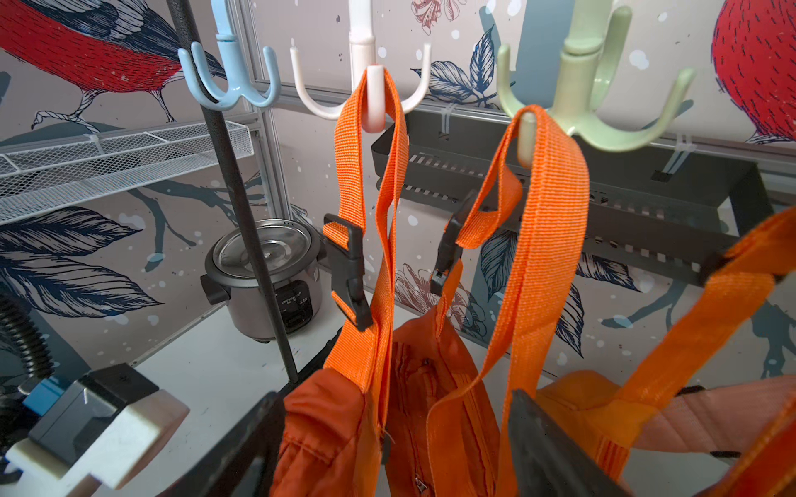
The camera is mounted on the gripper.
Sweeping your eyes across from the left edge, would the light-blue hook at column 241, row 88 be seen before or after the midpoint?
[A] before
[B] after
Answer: A
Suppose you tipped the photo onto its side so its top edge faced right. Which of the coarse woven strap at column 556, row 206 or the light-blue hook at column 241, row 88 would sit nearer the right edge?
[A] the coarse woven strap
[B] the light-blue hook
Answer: B
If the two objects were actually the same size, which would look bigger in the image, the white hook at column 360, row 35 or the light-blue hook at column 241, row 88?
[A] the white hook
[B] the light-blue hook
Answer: A
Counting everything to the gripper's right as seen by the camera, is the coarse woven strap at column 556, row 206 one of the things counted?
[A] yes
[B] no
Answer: A
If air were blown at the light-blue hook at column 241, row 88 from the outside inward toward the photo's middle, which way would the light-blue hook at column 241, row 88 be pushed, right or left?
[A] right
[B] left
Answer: A
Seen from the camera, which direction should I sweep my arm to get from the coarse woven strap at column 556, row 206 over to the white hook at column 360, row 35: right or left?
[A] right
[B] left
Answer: B
